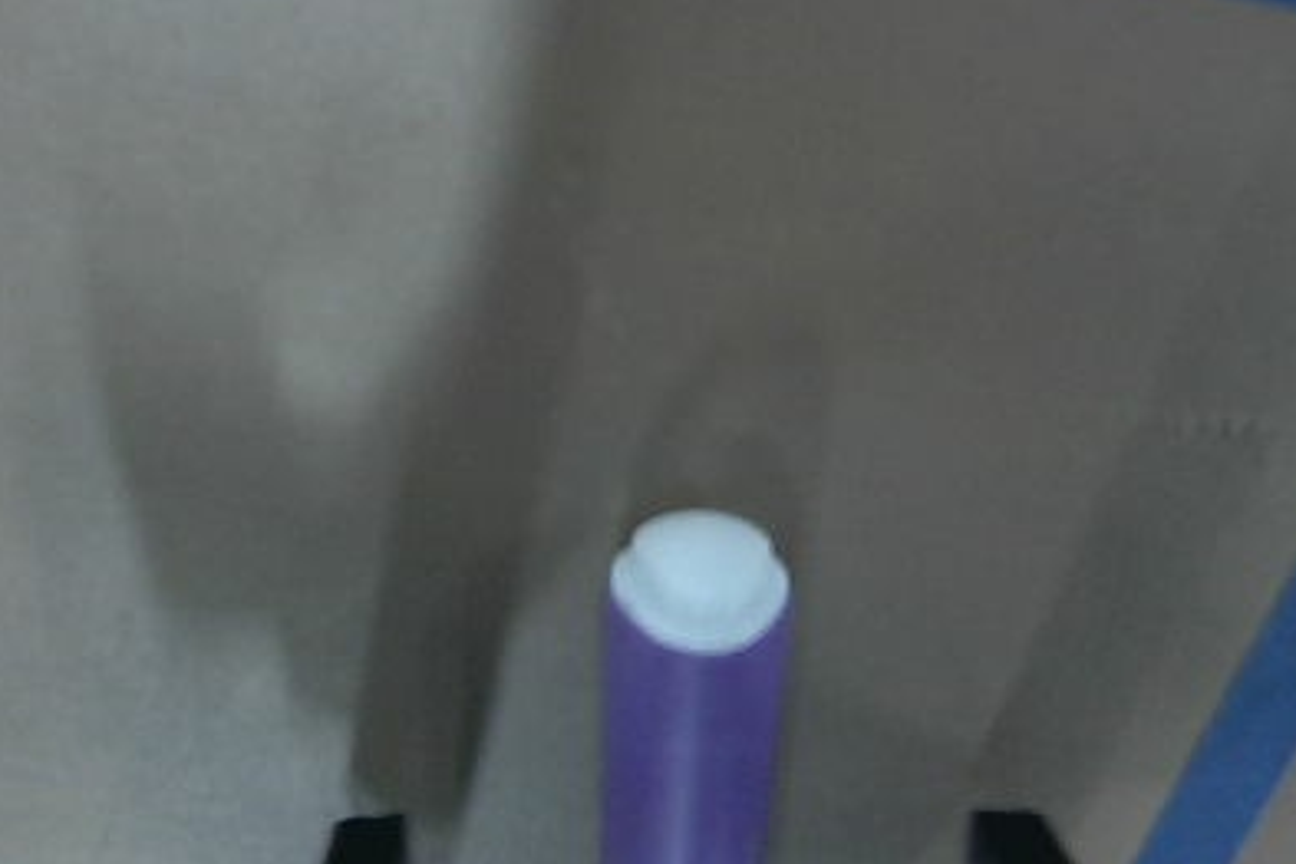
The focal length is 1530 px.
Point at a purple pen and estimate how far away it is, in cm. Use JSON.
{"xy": [700, 588], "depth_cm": 12.9}
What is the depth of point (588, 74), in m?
0.117
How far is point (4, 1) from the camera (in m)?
0.113
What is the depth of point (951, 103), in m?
0.118
